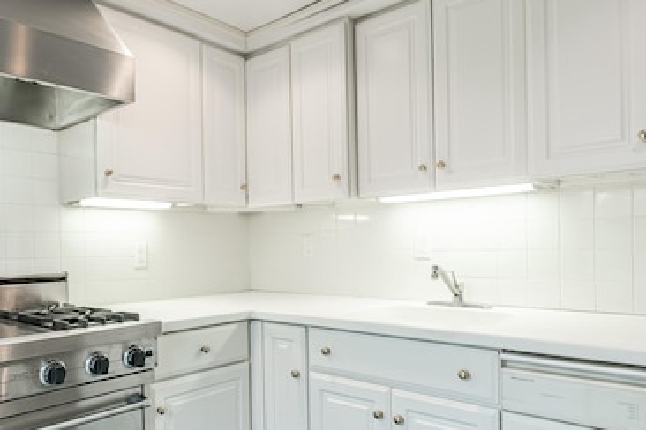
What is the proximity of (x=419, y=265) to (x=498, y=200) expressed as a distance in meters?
0.45

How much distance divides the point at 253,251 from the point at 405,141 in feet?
4.12

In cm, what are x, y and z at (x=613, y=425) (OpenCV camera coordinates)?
(73, 55, 143)

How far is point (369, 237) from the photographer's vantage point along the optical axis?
105 inches

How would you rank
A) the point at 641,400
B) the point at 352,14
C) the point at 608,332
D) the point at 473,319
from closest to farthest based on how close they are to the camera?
the point at 641,400, the point at 608,332, the point at 473,319, the point at 352,14

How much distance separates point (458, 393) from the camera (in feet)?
5.53

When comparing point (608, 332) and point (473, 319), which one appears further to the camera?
point (473, 319)

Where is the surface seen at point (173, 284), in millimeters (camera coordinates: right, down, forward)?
(-784, 367, 2664)

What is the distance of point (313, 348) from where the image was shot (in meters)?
2.04

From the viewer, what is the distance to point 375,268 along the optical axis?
8.61ft

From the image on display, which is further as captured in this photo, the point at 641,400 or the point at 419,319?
the point at 419,319

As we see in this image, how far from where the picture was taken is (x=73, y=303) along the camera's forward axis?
2201 millimetres

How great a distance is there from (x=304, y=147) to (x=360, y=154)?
0.93ft

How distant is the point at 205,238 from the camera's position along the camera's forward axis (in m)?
2.85

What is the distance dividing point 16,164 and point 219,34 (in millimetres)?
1113

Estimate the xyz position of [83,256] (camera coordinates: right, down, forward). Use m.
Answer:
(-1.09, 0.19, 2.27)

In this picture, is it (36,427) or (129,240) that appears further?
(129,240)

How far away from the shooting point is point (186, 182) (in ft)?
7.80

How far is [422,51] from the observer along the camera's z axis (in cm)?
222

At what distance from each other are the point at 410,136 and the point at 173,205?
110cm

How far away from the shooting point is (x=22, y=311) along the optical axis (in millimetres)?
1952

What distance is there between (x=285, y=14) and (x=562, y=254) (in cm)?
158

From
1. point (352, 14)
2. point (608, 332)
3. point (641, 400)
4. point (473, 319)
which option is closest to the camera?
point (641, 400)
